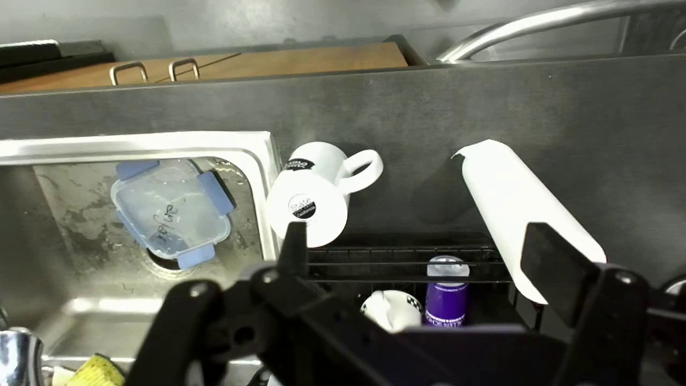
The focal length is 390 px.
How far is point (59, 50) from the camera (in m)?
1.09
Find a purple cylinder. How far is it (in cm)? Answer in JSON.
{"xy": [446, 294], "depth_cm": 45.5}
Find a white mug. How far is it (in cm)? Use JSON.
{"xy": [315, 184], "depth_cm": 39.6}
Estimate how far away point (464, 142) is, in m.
0.47
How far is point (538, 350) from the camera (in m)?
0.09
